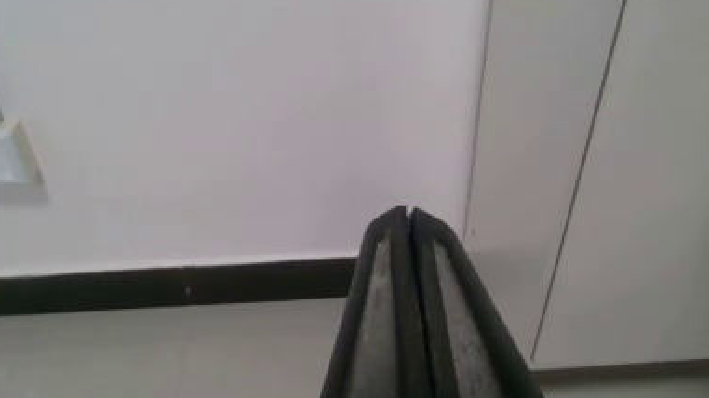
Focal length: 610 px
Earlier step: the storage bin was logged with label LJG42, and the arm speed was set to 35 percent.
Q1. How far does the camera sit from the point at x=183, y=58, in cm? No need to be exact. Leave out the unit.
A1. 57

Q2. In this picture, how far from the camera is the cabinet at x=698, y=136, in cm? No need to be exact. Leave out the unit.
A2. 40

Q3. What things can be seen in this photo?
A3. A closed gripper, a white wall with a dark baseboard, a pale floor, white cabinet-like panels and part of a small white fixture are in view.

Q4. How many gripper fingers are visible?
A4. Two fingers

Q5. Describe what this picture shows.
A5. A dark gripper with its fingers together points toward a plain white wall with a dark strip along its base, beside tall white panels on the right.

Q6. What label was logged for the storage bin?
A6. The storage bin was logged with label LJG42.

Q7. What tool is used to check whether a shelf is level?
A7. A spirit level

